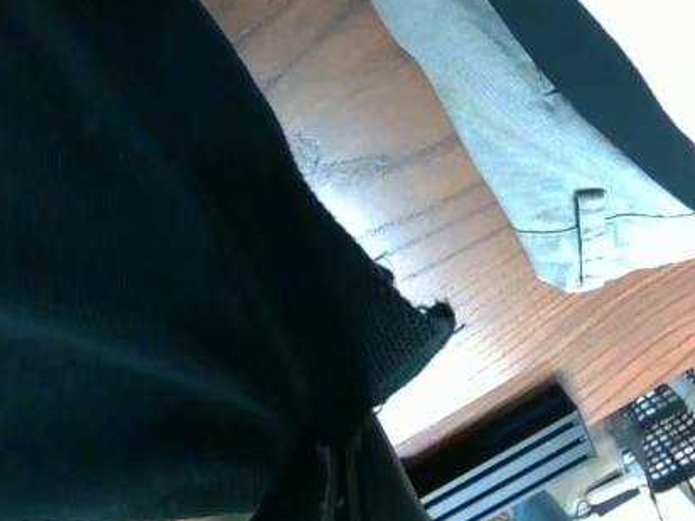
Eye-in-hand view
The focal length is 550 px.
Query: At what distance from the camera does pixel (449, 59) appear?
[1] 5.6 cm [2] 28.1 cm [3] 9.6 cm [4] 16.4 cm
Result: 4
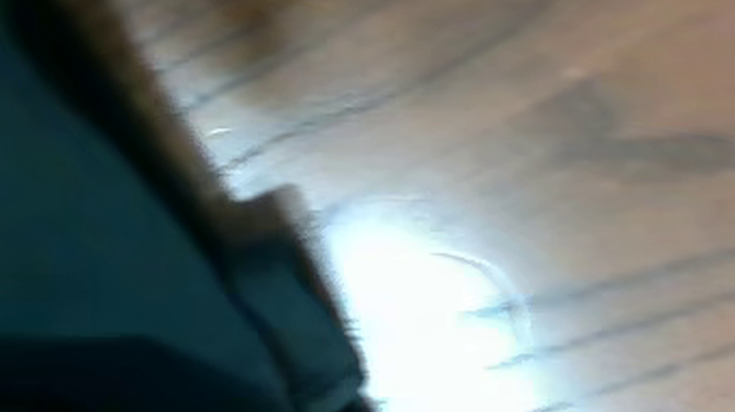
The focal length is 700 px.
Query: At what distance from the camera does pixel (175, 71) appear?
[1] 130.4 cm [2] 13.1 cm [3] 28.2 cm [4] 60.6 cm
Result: 2
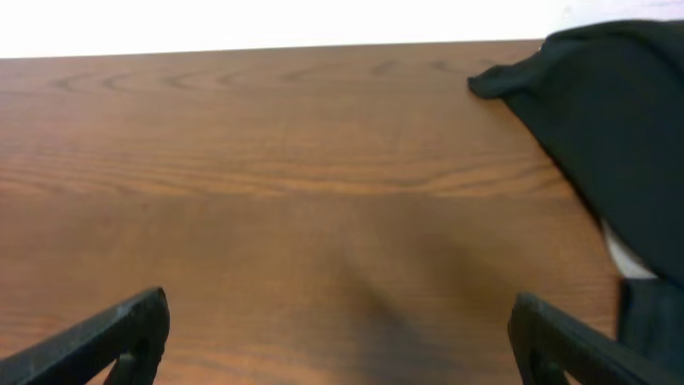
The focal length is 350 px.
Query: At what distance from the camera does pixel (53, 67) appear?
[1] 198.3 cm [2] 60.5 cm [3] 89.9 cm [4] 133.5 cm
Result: 2
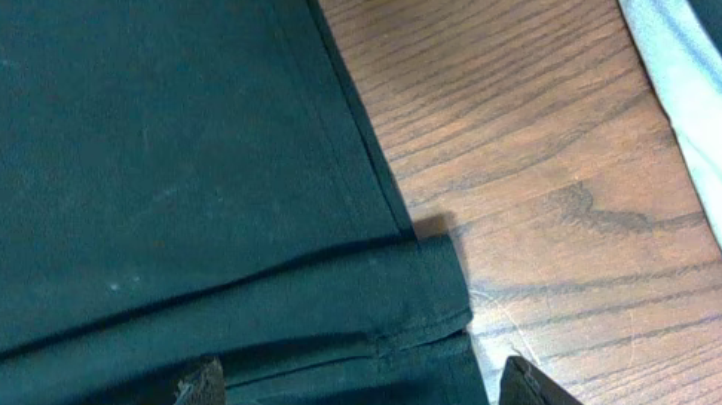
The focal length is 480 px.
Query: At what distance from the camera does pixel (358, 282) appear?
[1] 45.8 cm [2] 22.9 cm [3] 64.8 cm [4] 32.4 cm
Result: 2
